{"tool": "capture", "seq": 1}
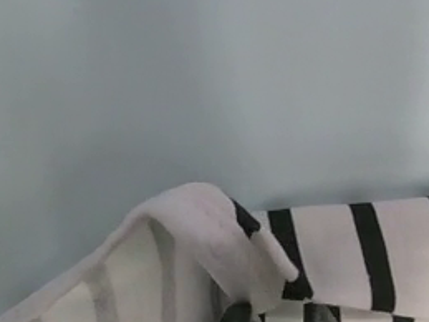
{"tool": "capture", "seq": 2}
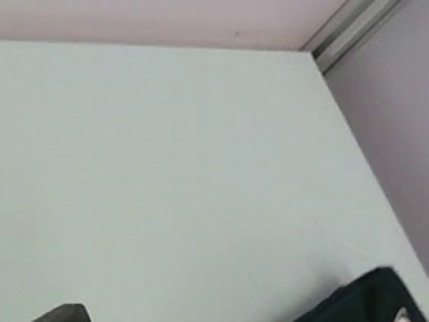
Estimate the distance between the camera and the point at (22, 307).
Approx. 337 mm.
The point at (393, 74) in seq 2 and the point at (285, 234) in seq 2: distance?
Approx. 209 mm.
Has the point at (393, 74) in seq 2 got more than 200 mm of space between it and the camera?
Yes.
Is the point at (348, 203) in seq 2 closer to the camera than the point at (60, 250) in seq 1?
No.
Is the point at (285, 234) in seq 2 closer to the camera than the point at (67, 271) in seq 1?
No.
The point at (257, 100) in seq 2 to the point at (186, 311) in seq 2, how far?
Approx. 207 mm.
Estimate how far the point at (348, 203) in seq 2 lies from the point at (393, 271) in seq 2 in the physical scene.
Approx. 98 mm.
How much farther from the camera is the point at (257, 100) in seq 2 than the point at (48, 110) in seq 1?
375 mm.
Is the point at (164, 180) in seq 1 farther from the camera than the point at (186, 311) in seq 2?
No.
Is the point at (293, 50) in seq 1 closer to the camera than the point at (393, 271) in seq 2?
Yes.
